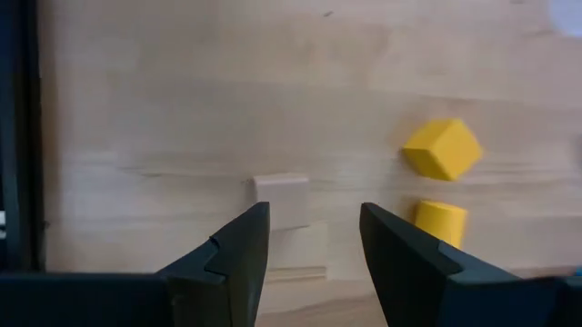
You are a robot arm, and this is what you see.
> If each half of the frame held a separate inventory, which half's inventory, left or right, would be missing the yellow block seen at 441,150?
left
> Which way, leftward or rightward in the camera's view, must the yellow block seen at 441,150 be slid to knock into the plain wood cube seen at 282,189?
leftward
